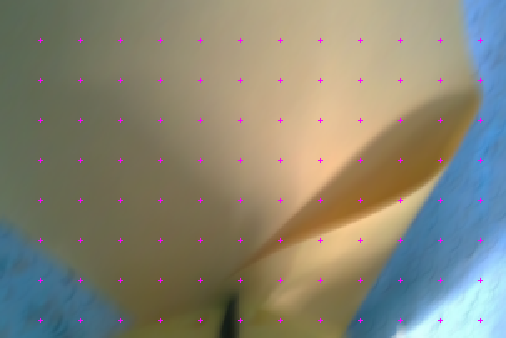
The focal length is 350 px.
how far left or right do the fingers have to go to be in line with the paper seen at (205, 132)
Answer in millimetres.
left by 4

